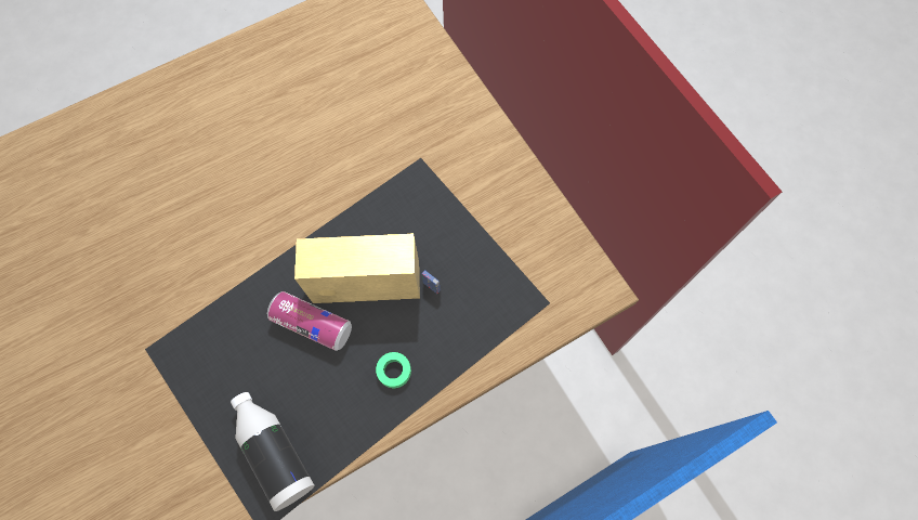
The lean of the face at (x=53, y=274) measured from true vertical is 90 degrees.
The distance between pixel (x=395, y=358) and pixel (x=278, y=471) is 24.7 cm.
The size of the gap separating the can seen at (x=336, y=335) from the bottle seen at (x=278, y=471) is 11.8 cm.
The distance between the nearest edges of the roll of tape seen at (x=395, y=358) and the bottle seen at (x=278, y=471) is 16.6 cm.
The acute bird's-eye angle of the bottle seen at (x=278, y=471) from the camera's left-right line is 56 degrees.
